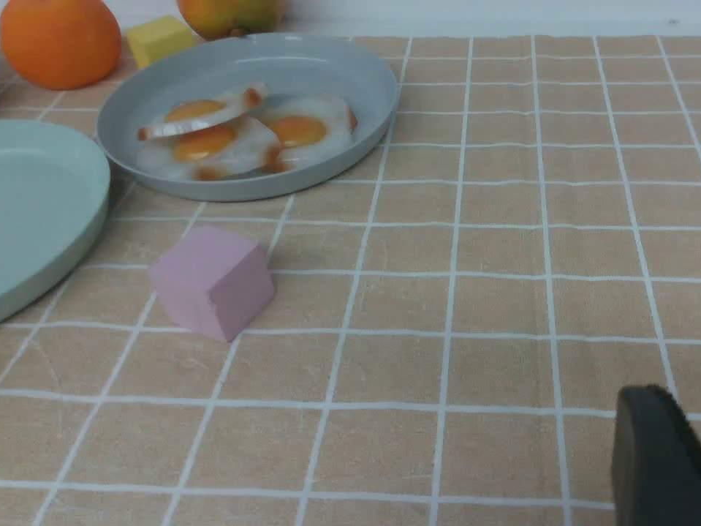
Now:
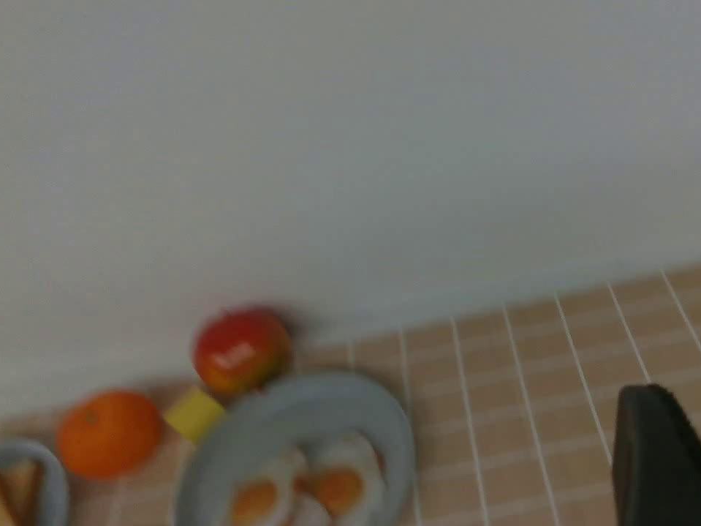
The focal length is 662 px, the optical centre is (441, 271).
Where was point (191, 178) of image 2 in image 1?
out of view
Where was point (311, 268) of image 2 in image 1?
out of view
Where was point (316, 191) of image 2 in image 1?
out of view
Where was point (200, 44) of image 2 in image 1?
out of view
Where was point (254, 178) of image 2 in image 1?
out of view
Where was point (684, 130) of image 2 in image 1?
out of view
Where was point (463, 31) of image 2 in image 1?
out of view
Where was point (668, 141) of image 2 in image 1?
out of view
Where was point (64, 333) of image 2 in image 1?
out of view
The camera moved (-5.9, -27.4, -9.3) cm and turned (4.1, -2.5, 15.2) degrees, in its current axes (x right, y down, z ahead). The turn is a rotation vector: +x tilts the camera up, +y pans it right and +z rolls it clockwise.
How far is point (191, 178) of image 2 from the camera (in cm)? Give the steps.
In image 1: out of view, so can't triangulate
Depth by eye ≈ 52.6 cm
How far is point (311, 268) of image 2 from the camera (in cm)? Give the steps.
In image 1: out of view, so can't triangulate
Depth by eye ≈ 60.6 cm
